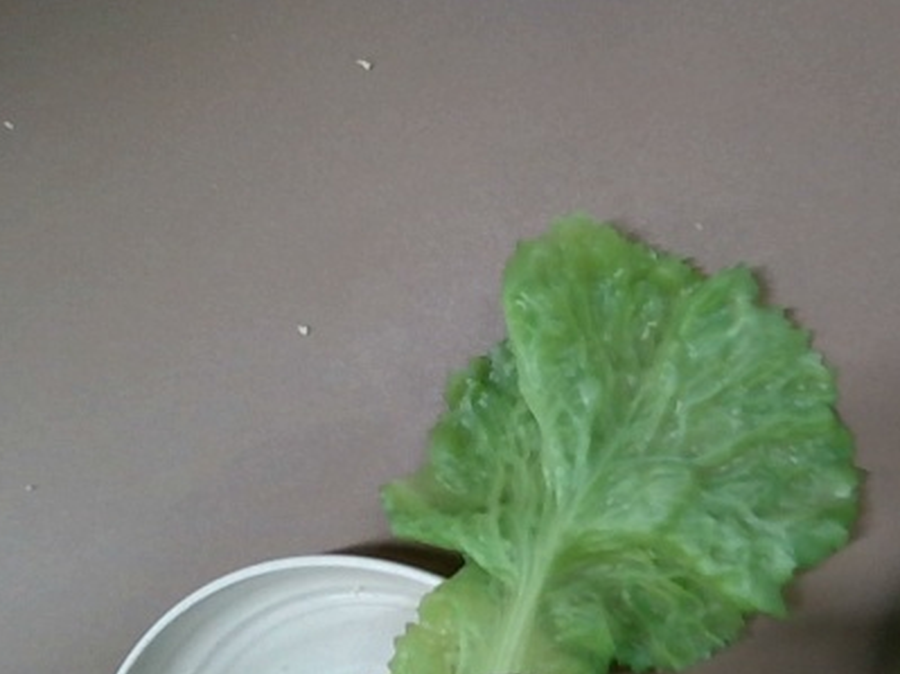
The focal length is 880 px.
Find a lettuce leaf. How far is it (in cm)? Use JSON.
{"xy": [621, 460], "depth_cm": 22.6}
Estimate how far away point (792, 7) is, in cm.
23.2
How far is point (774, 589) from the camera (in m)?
0.223
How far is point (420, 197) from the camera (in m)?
0.265
